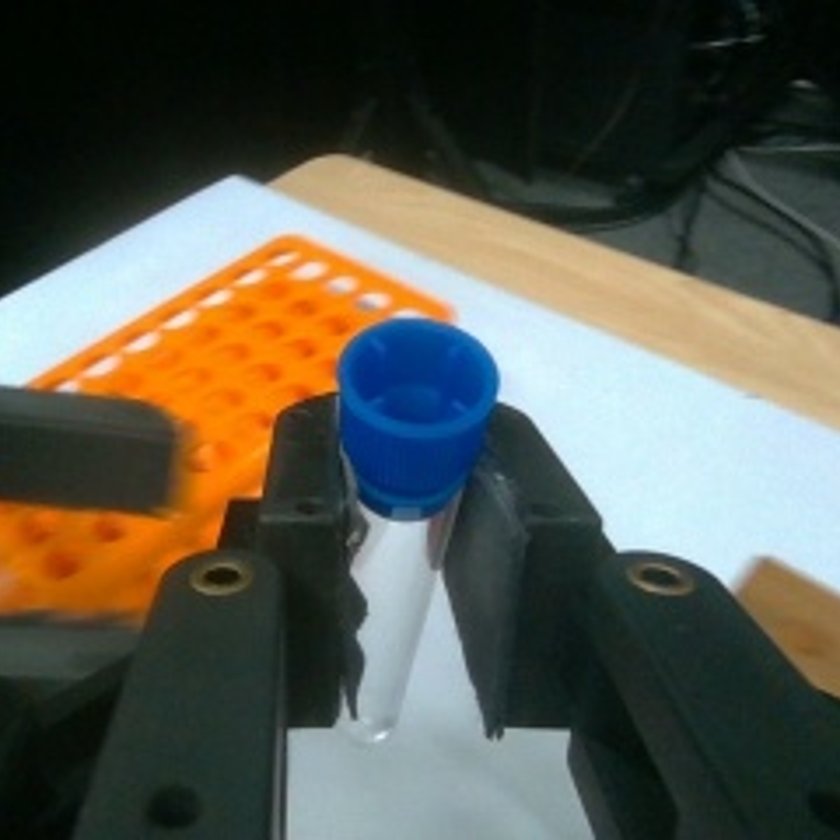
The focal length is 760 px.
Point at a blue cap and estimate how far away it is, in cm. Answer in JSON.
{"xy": [418, 372], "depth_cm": 7.0}
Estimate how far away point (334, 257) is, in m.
0.392
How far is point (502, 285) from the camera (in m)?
0.471
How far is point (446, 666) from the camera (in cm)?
27.6
